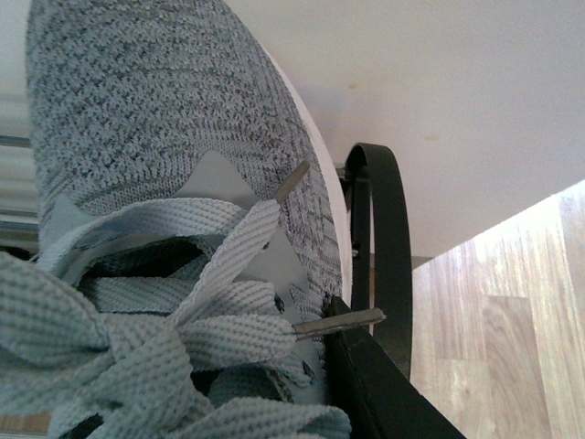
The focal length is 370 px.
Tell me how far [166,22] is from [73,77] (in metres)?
0.03

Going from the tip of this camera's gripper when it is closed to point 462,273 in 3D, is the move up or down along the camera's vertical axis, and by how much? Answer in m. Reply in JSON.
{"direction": "down", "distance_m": 0.084}

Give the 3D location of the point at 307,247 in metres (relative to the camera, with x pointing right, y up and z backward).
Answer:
(0.004, -0.006, -0.092)

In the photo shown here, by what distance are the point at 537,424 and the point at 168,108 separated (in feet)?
2.83

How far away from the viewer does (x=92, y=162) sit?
0.308 feet

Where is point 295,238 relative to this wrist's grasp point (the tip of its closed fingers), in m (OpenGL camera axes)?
(-0.007, 0.019, 0.010)

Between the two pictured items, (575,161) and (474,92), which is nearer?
(474,92)

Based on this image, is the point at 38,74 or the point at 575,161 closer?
the point at 38,74

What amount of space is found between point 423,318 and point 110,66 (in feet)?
2.44

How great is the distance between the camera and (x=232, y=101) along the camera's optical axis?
10.3 cm

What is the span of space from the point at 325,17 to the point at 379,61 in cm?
4.7

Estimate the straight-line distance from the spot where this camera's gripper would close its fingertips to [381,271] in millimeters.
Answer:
68

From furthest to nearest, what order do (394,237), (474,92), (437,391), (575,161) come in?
1. (437,391)
2. (575,161)
3. (474,92)
4. (394,237)

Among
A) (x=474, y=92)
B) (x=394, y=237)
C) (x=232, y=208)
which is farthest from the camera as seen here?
(x=474, y=92)

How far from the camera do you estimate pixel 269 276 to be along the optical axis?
0.263 ft

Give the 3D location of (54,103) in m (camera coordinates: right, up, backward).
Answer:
(-0.066, 0.033, -0.100)

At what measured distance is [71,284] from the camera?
0.08m

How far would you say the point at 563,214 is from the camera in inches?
33.66

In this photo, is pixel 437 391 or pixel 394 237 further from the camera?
pixel 437 391

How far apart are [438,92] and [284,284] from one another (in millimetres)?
224

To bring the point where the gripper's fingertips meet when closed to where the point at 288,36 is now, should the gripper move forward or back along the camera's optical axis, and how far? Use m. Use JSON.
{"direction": "forward", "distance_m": 0.112}

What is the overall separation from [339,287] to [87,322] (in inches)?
2.32

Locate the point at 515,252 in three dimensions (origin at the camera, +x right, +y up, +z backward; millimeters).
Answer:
(497, -65, -808)

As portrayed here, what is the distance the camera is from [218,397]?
0.225ft

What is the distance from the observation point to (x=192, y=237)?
8.3cm

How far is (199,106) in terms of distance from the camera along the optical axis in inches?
3.95

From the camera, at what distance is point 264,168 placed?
98mm
